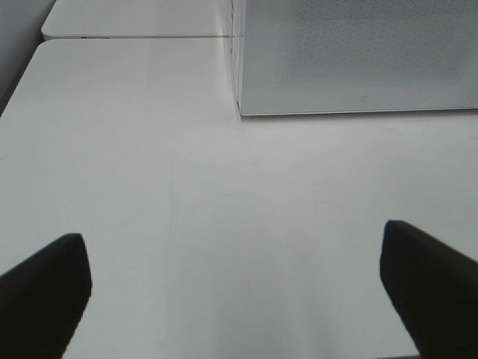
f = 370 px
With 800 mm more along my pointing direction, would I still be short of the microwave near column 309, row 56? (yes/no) no
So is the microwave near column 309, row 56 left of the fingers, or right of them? right
